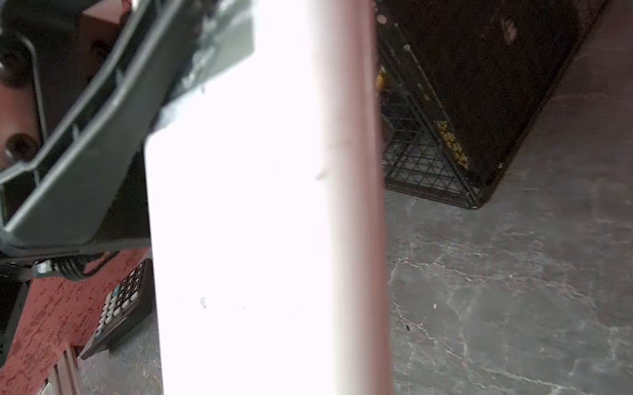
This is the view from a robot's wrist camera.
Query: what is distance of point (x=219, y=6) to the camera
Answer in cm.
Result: 6.3 cm
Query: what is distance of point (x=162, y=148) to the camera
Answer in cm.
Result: 7.6 cm
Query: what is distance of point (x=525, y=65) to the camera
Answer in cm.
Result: 34.5 cm
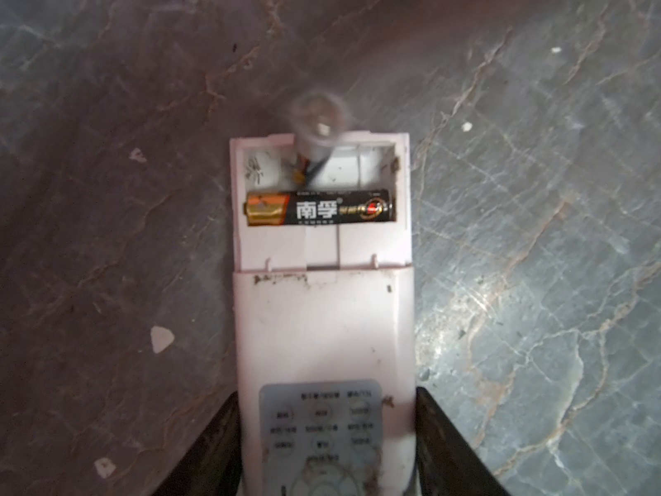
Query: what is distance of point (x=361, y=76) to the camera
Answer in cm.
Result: 9.5 cm
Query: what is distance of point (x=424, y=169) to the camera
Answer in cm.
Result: 9.6 cm
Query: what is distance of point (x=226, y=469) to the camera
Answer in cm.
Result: 6.7 cm
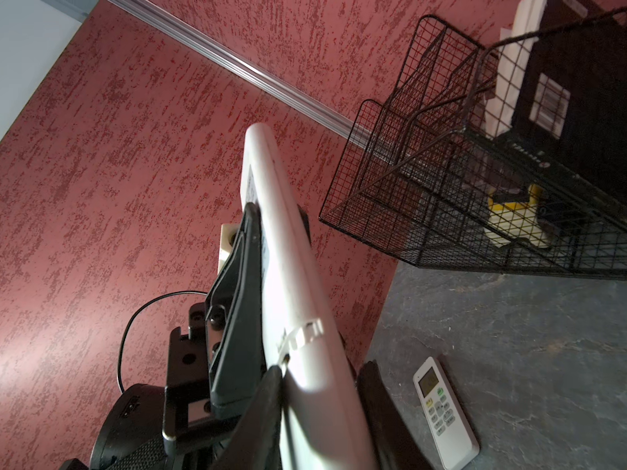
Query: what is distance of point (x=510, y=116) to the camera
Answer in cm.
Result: 17.7 cm
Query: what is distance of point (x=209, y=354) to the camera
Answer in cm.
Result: 13.6 cm
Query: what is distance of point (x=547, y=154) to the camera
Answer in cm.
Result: 18.2 cm
